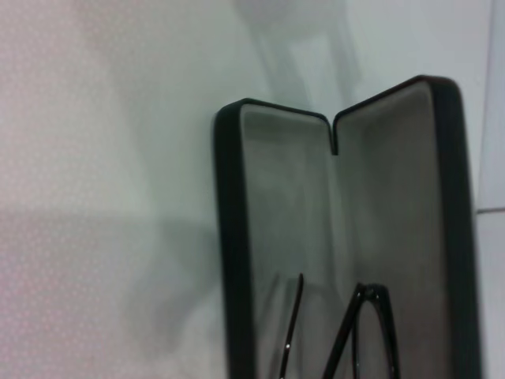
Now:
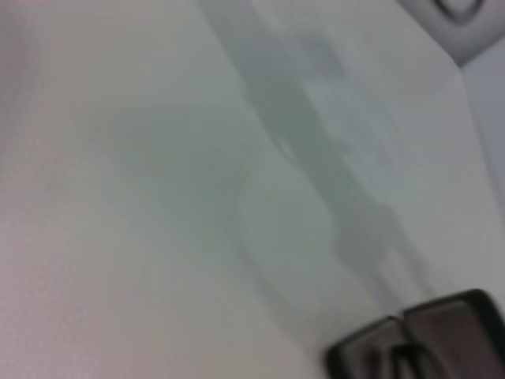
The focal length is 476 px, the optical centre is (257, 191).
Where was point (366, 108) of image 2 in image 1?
out of view
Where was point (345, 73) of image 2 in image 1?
out of view
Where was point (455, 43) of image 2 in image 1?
out of view
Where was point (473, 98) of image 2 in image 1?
out of view
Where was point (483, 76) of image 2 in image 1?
out of view
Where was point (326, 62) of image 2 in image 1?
out of view
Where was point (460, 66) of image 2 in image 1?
out of view
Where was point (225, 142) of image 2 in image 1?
out of view
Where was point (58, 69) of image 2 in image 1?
out of view
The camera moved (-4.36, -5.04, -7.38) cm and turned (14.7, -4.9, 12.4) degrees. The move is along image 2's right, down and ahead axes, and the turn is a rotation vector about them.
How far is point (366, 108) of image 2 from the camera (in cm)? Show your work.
Same point in image 1: out of view, so can't triangulate
Estimated depth ≈ 44.2 cm
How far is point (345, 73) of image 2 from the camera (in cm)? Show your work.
Same point in image 1: out of view, so can't triangulate
Estimated depth ≈ 44.5 cm
